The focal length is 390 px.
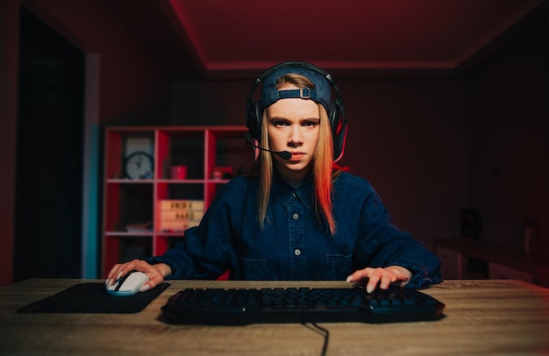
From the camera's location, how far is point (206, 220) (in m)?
1.24

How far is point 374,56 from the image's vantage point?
4141 mm

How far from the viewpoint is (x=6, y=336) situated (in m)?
0.55

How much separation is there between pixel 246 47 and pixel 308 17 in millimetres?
880

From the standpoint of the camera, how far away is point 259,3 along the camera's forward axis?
3.03m

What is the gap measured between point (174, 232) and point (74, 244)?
185cm

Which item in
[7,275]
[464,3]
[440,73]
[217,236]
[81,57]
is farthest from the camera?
[440,73]

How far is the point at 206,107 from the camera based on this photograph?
469cm

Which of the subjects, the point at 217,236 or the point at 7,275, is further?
the point at 7,275

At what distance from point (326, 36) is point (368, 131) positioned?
1433 mm

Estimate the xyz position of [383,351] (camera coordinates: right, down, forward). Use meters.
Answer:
(0.14, 0.22, 0.50)

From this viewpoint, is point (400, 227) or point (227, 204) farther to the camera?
point (400, 227)

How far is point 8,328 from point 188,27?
3299 millimetres

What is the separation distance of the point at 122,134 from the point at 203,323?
2.59 m

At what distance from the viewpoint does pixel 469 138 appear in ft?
14.7

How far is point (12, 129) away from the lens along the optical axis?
6.24 ft

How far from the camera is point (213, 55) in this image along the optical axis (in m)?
4.15

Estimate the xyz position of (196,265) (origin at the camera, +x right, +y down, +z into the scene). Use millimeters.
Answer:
(-234, 264, 1164)

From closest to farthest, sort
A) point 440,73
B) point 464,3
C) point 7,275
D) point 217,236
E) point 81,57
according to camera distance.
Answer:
point 217,236 → point 7,275 → point 464,3 → point 81,57 → point 440,73

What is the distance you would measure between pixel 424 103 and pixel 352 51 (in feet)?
4.08

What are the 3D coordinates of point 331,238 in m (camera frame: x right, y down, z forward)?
(0.17, 0.18, 1.16)

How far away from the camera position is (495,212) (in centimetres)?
386

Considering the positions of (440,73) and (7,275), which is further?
(440,73)
